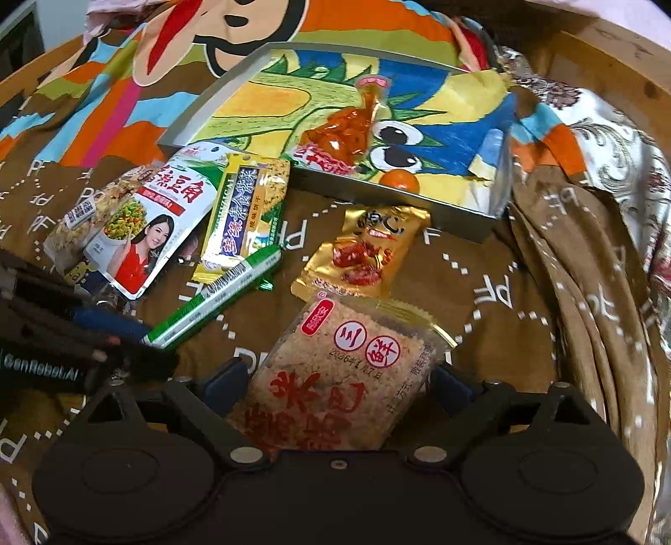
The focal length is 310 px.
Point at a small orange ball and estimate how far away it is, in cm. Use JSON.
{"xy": [401, 180], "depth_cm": 23.3}
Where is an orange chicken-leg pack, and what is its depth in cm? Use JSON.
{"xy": [344, 126], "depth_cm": 26.2}
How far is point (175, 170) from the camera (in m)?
0.228
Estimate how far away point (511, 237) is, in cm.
21.6
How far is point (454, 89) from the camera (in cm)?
32.2
